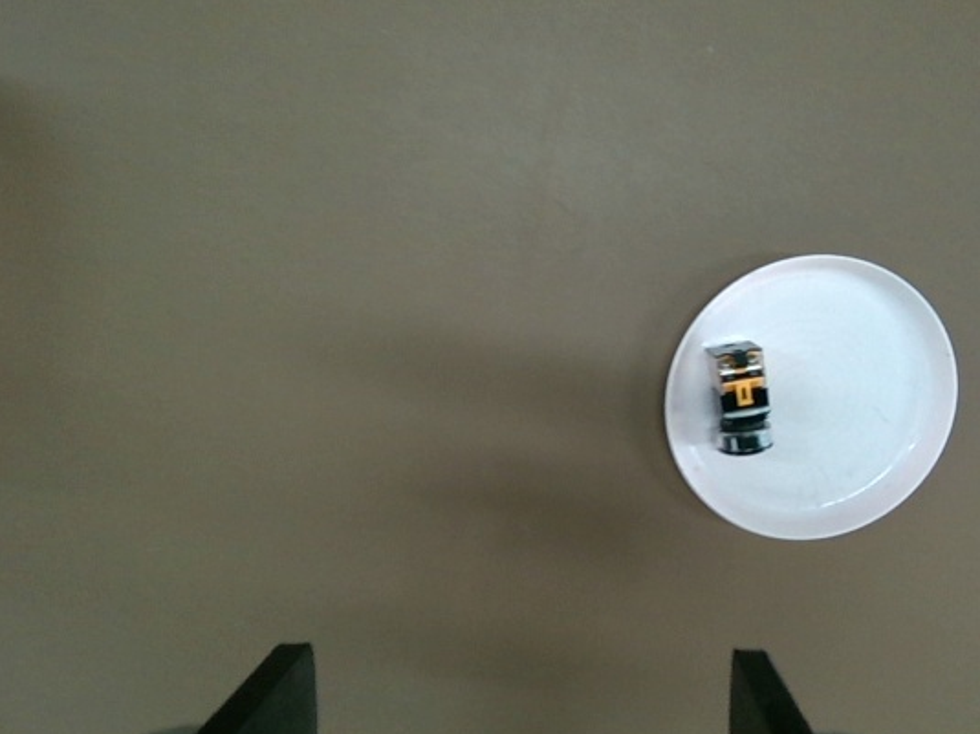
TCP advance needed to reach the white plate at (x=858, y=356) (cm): 30
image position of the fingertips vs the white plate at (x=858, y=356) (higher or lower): lower
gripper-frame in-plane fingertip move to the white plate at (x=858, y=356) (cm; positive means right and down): [20, -6]
